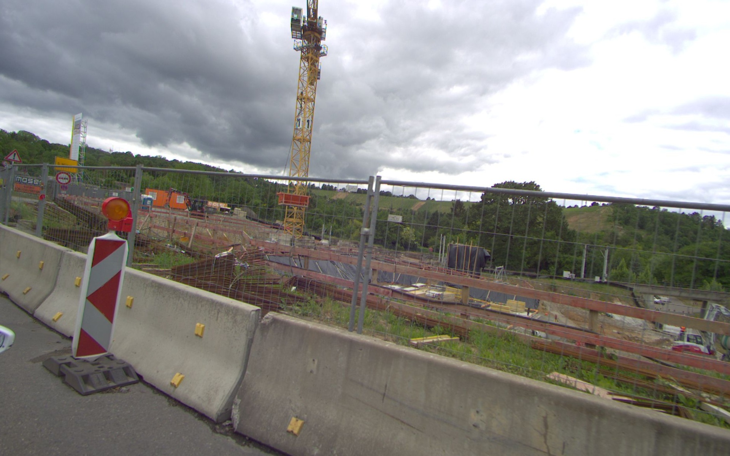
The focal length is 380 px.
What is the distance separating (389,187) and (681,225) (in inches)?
76.2

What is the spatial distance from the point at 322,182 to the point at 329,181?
0.08 m

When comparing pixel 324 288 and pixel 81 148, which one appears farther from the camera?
pixel 81 148

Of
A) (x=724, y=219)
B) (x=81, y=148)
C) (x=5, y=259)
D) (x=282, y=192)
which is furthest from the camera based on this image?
(x=81, y=148)

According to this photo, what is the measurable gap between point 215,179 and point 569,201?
356cm

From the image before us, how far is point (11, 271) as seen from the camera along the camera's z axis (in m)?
5.66

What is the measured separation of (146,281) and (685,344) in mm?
42667

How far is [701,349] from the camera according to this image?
33.0 metres

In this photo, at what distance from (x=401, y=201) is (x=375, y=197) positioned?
0.74 ft

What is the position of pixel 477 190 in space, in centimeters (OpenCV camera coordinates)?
(82, -34, 278)

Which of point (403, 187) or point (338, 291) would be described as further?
point (338, 291)

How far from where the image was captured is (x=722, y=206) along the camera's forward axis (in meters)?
2.22

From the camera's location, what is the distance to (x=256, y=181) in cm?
389

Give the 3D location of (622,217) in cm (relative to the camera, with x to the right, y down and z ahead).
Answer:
(171, -13, 251)

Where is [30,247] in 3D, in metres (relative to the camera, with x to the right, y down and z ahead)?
(-4.91, 0.13, 5.48)

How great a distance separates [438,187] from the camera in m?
2.90

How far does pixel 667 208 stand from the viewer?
2.34 metres

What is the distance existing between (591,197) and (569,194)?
0.15 m

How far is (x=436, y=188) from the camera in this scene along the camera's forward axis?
9.50 ft

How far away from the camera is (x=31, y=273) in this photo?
5.26 metres

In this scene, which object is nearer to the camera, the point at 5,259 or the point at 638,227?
the point at 638,227

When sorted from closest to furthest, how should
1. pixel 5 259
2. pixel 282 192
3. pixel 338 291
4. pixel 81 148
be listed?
pixel 5 259 < pixel 338 291 < pixel 282 192 < pixel 81 148

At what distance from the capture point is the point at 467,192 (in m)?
2.85
